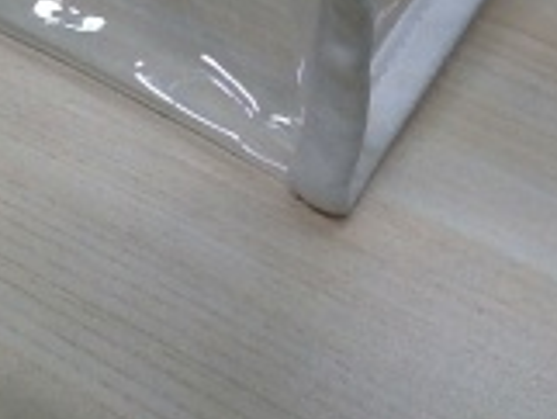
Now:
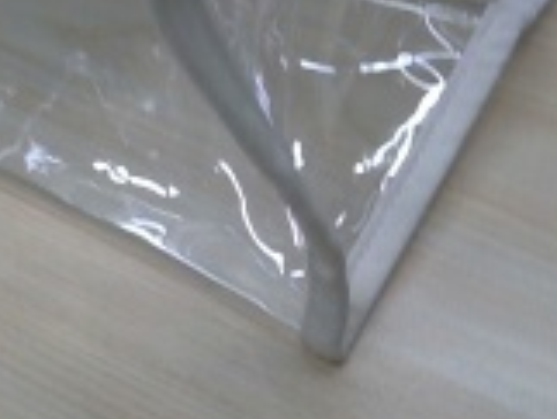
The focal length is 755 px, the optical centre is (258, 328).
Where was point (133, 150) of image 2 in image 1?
out of view
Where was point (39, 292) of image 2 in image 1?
out of view
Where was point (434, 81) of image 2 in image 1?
out of view
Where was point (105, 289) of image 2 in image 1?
[19, 113]
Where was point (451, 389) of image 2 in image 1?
[495, 261]
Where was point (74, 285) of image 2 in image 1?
out of view
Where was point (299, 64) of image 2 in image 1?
out of view
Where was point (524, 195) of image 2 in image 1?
out of view
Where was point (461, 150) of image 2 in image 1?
out of view
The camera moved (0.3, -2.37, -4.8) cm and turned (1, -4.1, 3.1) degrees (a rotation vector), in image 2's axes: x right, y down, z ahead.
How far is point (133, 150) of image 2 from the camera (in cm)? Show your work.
Same point in image 1: out of view, so can't triangulate
Estimated depth ≈ 20.3 cm
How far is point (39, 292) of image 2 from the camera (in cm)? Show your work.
Same point in image 1: out of view, so can't triangulate
Estimated depth ≈ 18.3 cm
